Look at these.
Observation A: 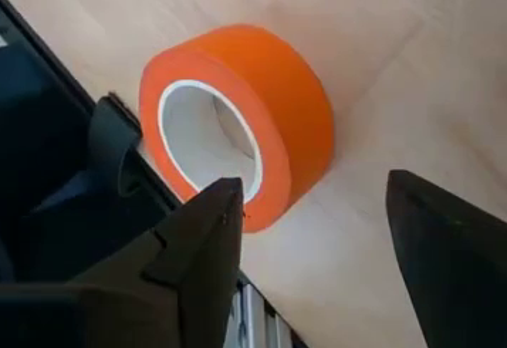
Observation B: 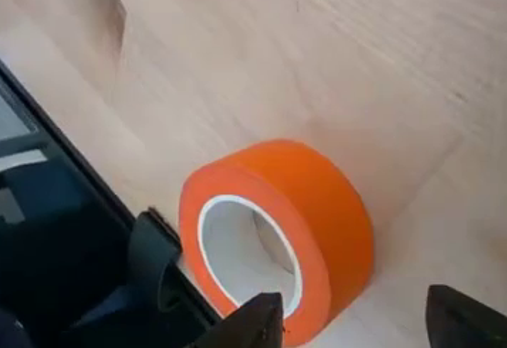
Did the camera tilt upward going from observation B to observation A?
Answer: No.
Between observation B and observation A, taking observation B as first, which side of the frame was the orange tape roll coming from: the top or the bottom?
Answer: The bottom.
